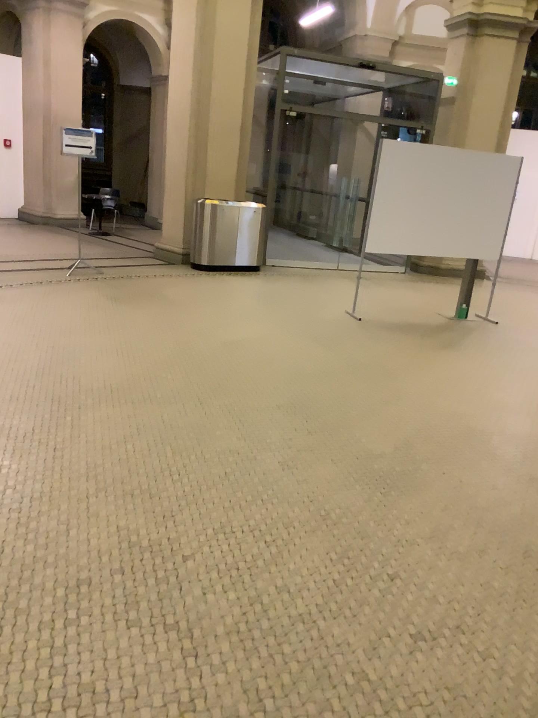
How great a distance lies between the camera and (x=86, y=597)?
2.05 m

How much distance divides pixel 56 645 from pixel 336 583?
3.34 feet

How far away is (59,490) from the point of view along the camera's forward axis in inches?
106

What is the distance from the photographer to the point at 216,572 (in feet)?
7.41

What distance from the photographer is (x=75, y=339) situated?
15.8 ft

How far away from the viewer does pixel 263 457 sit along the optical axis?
3.22m

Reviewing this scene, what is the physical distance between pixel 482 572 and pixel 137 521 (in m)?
1.45

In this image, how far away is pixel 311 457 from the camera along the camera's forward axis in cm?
329

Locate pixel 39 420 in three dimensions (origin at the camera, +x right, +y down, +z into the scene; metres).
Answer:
(-1.29, 0.39, 3.34)

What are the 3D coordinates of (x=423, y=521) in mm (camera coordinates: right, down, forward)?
(725, 796, 2764)

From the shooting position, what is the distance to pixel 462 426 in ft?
13.0

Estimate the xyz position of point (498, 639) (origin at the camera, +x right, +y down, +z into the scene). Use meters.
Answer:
(0.81, 1.01, 2.08)

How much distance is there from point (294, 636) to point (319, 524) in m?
0.71

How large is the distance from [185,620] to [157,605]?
118mm

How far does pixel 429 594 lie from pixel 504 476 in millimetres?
1268

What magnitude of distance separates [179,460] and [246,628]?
48.1 inches

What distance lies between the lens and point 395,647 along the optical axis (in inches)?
78.0

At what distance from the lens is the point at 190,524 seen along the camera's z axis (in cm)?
255
